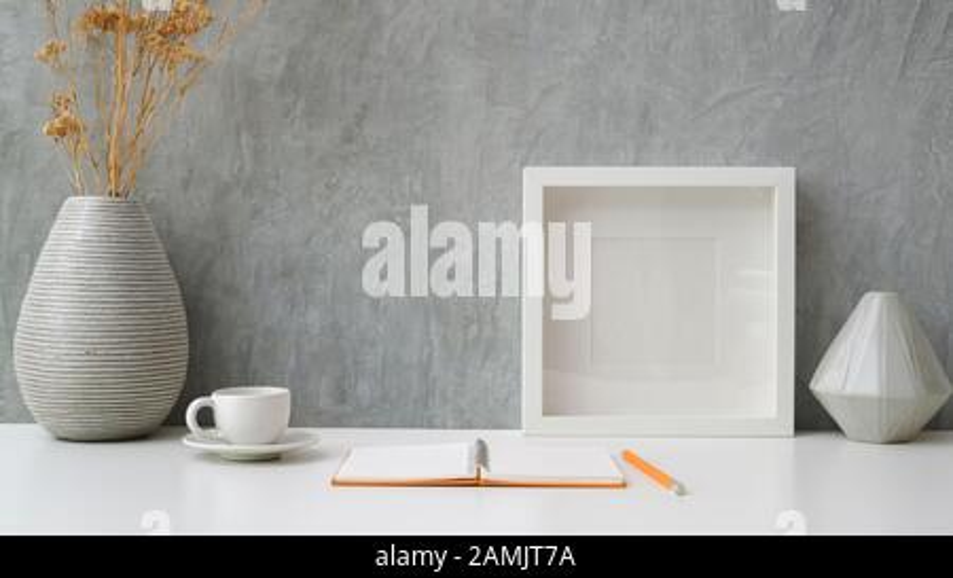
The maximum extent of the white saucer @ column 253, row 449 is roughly 0.13 m.
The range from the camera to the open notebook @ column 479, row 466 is 1.50 m.
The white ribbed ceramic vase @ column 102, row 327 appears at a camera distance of 1.65 m.
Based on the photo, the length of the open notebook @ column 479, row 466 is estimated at 0.28 m.
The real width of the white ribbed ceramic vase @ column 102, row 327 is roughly 0.18 m.
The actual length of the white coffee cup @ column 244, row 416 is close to 0.10 m.
